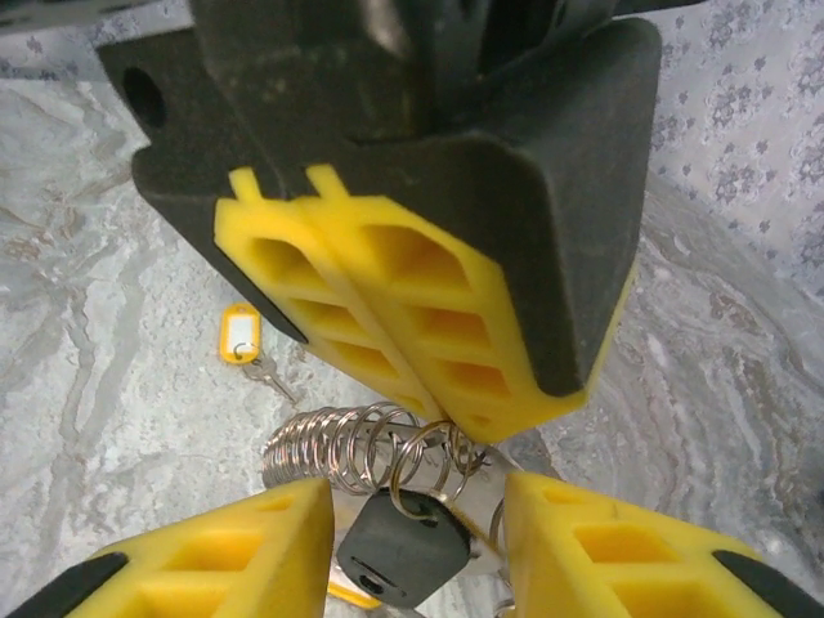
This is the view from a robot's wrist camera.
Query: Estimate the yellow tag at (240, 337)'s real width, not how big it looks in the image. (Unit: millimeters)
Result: ~23 millimeters
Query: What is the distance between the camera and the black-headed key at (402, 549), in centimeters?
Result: ~10.1 centimeters
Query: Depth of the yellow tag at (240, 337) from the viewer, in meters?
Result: ~0.294 meters
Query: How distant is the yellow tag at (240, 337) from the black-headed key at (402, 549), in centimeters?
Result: ~22.0 centimeters
